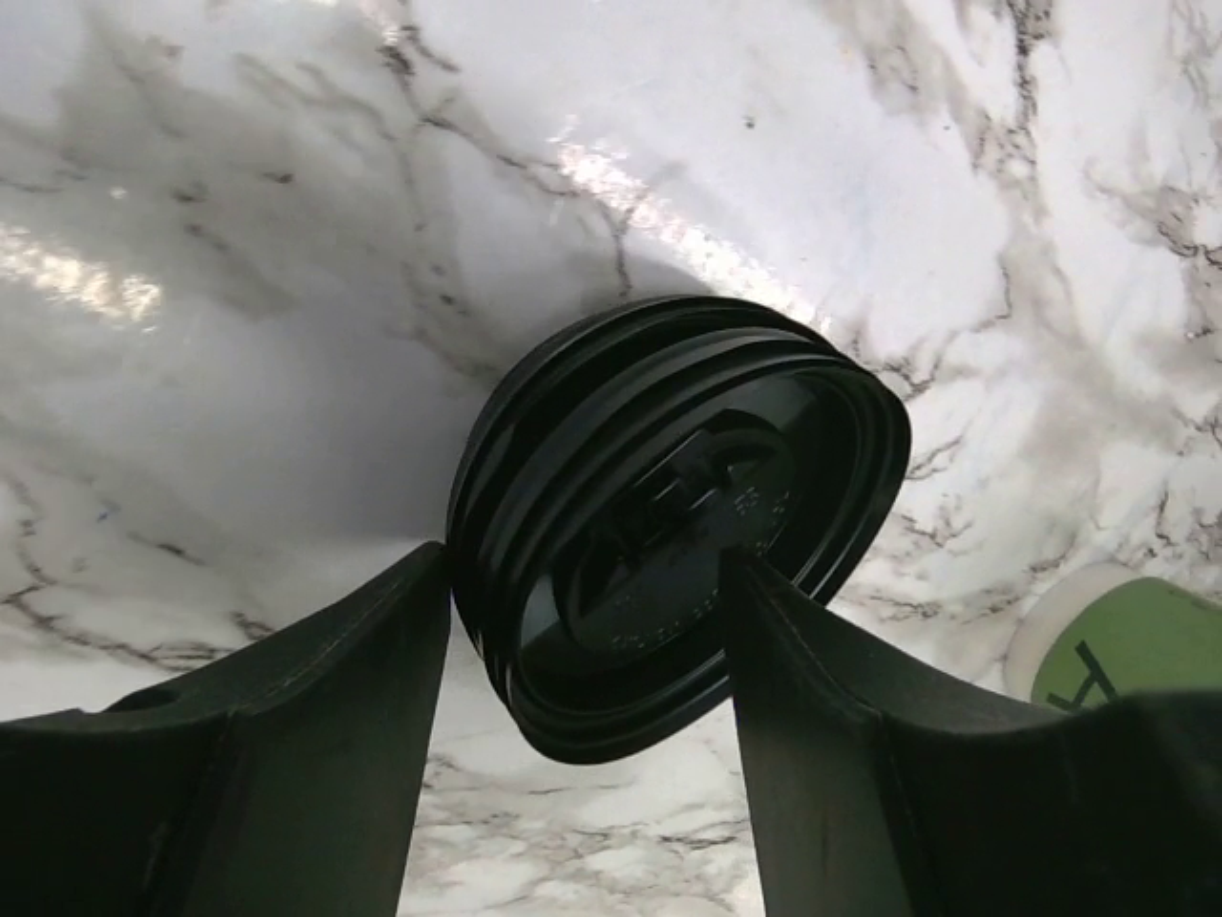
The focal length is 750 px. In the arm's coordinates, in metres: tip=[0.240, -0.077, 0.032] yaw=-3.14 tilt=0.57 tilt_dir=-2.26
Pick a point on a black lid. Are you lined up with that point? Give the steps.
Black lid: pixel (676, 430)
Spot straight below the gripper: (584, 561)
Offset right in the picture ≈ 0.013 m
Offset up in the picture ≈ 0.031 m
Picture right, in the arm's axes = (cos(yaw), sin(yaw)) = (cos(-3.14), sin(-3.14)) = (-1.000, -0.002)
Picture up, in the arm's axes = (-sin(yaw), cos(yaw)) = (0.002, -1.000)
Move = offset right × picture right + offset up × picture up = 0.013 × (-1.000, -0.002) + 0.031 × (0.002, -1.000) = (-0.013, -0.031) m
Target = tip + move = (0.240, -0.077) + (-0.013, -0.031) = (0.227, -0.108) m
Distance to move = √((-0.013)² + (-0.031)²) = 0.034 m
Lined up (within 0.02 m)? 0.034 ≥ 0.02, so no
